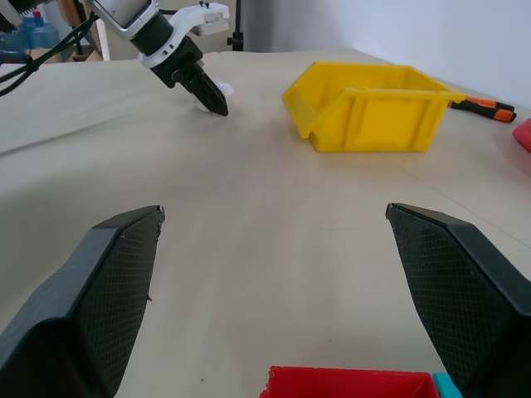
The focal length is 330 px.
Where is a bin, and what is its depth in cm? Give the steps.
Location: (373, 115)
Endpoints: (286, 106), (448, 106)
Apparent size = 448 - 286 = 162 px
True size ~ 18.9 cm
Distance = focal length * true size / apparent size = 330 * 18.9 / 162 = 38.5 cm
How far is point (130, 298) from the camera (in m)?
0.075
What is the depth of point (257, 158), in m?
0.363
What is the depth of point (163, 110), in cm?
45.9
